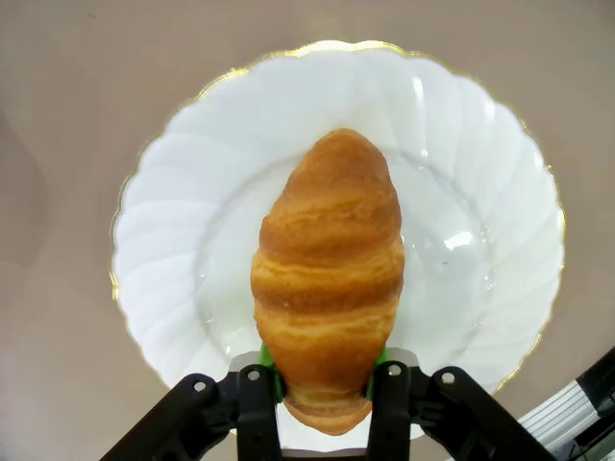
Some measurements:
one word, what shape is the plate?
round
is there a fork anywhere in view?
no, no fork
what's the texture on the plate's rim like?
swirled, fluted ridges
How far is the spot at pixel (367, 256) from where the picture was taken? (in centimetres) Roughly is fine.
11
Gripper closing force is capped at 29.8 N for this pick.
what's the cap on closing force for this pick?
29.8 N
